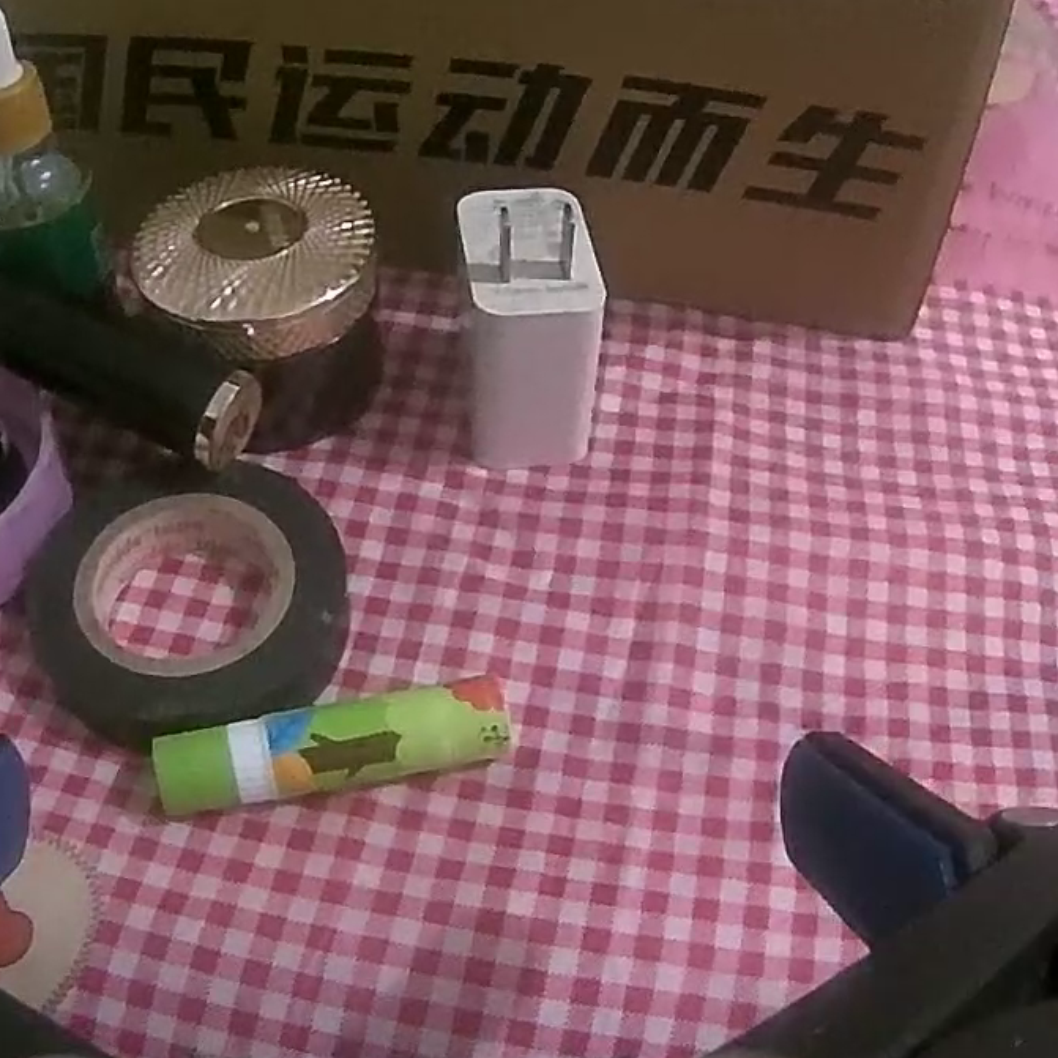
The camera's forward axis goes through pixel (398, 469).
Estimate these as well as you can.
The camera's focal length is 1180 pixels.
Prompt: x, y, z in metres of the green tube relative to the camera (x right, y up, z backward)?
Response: [-0.010, -0.050, -0.206]

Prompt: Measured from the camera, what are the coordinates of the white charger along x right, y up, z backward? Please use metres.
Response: [0.026, 0.033, -0.237]

